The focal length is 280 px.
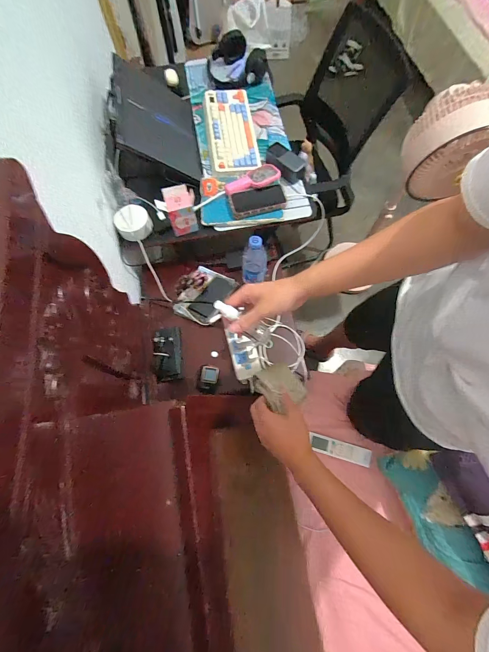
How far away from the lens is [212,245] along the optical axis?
0.865 meters

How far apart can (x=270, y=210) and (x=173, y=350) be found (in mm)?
490

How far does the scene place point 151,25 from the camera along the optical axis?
63.27 inches

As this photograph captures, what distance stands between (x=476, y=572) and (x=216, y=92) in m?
1.475

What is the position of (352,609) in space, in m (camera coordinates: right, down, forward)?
(0.276, 0.726, 0.702)

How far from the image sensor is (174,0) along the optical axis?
1.558 metres

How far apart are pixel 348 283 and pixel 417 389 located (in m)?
0.219

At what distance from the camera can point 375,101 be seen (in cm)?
131.9

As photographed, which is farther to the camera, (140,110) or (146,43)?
(146,43)

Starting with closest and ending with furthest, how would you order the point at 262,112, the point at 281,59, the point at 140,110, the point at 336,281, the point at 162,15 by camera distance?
the point at 336,281 → the point at 140,110 → the point at 262,112 → the point at 162,15 → the point at 281,59

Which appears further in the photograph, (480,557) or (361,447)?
(361,447)

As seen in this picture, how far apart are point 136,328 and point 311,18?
96.18 inches

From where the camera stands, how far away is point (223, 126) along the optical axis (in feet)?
2.940

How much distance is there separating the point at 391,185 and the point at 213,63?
1099mm

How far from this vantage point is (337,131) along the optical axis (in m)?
1.361

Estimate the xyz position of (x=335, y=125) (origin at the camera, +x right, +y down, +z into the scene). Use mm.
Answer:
(429, -946, 1357)

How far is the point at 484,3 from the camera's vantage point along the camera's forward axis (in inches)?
54.21

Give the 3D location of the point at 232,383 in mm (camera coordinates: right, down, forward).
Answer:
(-35, 164, 783)

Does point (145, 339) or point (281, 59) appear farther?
point (281, 59)

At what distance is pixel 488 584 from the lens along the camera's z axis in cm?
57.6

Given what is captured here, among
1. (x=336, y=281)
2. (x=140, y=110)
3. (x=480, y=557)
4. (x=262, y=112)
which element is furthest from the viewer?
(x=262, y=112)

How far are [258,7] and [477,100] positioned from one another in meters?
1.610

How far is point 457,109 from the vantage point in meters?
0.658
